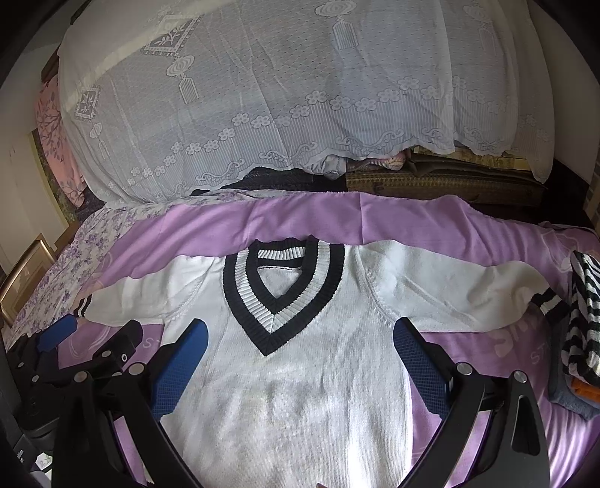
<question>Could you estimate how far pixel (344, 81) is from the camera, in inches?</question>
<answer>16.6in.</answer>
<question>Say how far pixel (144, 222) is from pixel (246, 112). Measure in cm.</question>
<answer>43.9cm.</answer>
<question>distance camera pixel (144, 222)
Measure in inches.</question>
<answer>22.7in.</answer>
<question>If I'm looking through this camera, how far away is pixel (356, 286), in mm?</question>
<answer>323mm.</answer>
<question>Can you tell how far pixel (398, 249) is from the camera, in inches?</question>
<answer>13.2in.</answer>
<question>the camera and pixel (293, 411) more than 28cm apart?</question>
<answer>No.</answer>
